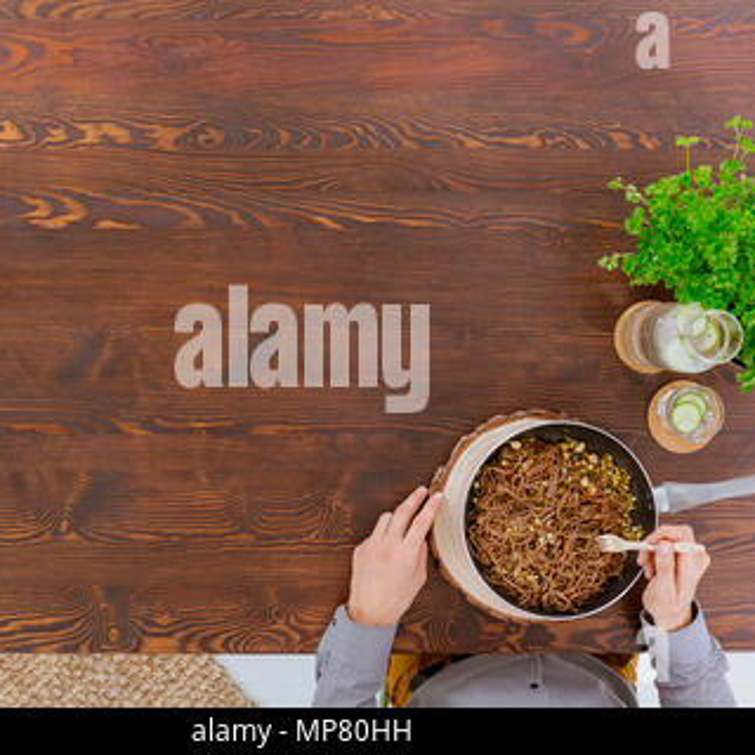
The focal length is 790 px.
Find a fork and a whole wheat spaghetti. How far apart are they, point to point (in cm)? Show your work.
Fork: pixel (640, 546), depth ≈ 101.6 cm
Whole wheat spaghetti: pixel (548, 522), depth ≈ 104.6 cm
Offset in the image plane ≈ 11.1 cm
Depth offset = 104.6 − 101.6 = 3.0 cm
Straight-line distance = √(offset in the image plane² + depth offset²) = √(11.1² + 3.0²) = 11.5 cm
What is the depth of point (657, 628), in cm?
112.1
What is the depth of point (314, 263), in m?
1.169
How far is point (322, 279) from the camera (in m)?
1.168
